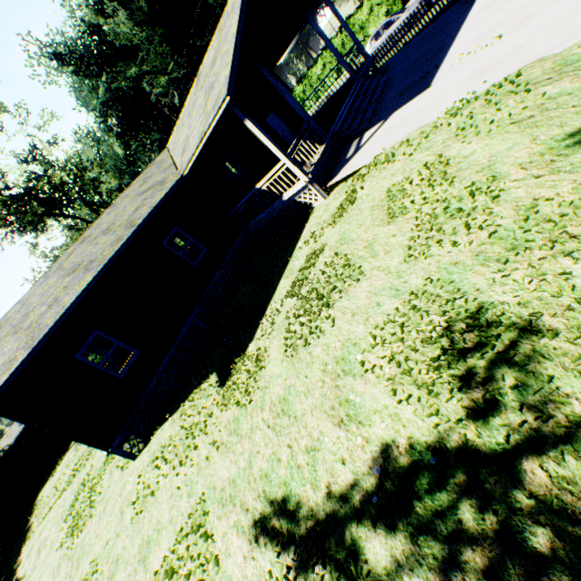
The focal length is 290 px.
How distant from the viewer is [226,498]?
495 cm

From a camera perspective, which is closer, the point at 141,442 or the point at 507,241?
the point at 507,241

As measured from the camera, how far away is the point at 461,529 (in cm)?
260

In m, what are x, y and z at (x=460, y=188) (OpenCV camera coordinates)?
(2.91, -1.75, 4.97)

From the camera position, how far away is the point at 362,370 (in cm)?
436

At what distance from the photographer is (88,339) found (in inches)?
379

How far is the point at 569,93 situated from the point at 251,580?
8485 millimetres

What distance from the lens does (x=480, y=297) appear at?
3.64 metres

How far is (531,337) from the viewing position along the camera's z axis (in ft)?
9.86

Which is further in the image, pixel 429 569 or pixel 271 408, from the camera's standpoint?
pixel 271 408

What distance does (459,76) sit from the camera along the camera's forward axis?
8.20 meters

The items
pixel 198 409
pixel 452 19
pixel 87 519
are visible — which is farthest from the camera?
pixel 452 19

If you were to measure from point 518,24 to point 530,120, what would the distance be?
216 inches

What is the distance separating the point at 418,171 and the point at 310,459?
5.89 m

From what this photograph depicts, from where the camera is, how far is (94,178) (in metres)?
33.1

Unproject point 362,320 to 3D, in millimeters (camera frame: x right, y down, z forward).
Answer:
(1229, 518, 4945)

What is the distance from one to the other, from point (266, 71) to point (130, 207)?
25.6ft

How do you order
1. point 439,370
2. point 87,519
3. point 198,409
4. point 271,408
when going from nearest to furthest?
point 439,370 → point 271,408 → point 198,409 → point 87,519

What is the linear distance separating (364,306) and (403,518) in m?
2.98

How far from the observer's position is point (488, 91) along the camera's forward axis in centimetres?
638

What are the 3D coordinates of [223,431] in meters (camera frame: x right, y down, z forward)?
(-1.44, 3.05, 6.28)

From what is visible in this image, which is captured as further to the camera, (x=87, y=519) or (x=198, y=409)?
(x=87, y=519)

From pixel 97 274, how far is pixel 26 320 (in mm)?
3493
